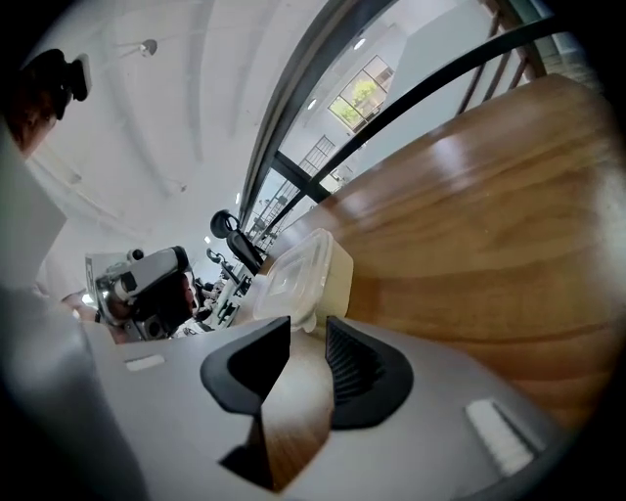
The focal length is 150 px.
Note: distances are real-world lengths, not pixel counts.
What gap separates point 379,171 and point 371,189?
4.8cm

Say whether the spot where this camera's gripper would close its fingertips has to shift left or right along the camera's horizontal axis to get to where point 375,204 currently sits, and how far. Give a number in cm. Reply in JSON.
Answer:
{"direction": "right", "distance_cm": 10.1}

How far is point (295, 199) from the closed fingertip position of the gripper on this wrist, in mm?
592

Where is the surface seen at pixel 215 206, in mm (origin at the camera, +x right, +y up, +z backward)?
(-3270, 1374, -4527)

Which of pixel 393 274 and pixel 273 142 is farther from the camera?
pixel 273 142

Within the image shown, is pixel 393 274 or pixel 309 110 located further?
pixel 309 110

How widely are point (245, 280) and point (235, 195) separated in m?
4.591

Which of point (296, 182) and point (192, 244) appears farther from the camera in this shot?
point (192, 244)

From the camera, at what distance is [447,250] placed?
8.7 cm

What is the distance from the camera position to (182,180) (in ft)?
11.677

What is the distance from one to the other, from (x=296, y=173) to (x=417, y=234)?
49.8 cm

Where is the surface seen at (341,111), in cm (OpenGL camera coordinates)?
(152.1, 651.8, -554.5)

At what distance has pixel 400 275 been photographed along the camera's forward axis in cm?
11.4

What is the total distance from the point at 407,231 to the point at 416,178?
8.2cm

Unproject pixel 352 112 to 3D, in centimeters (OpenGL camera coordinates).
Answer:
(200.5, 636.7, -541.1)

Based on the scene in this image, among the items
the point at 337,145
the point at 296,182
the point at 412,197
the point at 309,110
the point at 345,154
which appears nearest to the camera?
the point at 412,197

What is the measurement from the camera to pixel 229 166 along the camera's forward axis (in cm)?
451.1

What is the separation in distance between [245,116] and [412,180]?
252.50 inches

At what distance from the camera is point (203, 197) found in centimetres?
419.4

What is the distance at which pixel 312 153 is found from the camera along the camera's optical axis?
21.386ft

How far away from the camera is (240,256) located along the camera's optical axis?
859 millimetres

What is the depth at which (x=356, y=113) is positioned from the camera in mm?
5397

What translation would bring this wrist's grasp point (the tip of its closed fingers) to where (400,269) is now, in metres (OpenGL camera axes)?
(0.086, 0.033, -0.010)

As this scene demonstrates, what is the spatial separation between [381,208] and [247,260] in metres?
0.865

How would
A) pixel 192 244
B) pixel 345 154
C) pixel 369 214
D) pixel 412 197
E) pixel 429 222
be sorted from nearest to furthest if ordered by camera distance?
pixel 429 222, pixel 412 197, pixel 369 214, pixel 345 154, pixel 192 244

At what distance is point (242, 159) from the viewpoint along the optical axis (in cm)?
472.9
